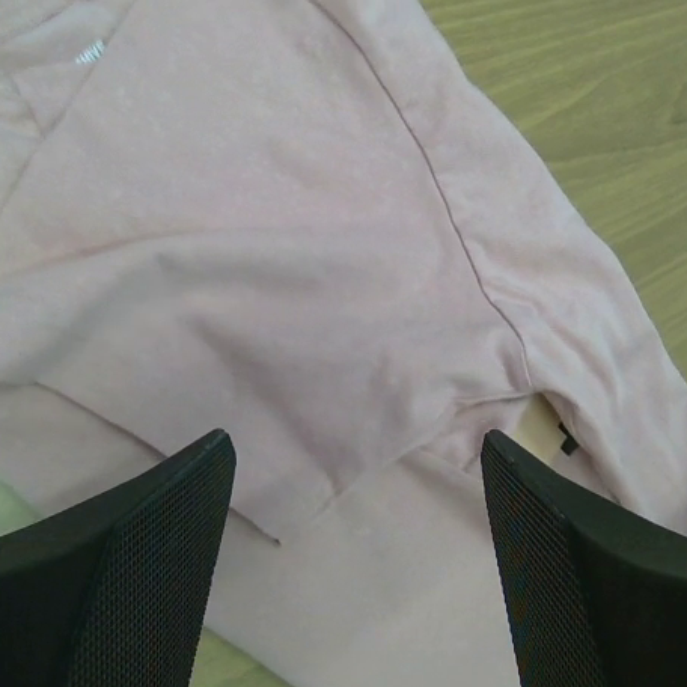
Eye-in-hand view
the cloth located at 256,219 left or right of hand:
left
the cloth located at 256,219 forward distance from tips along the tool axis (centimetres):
10.9
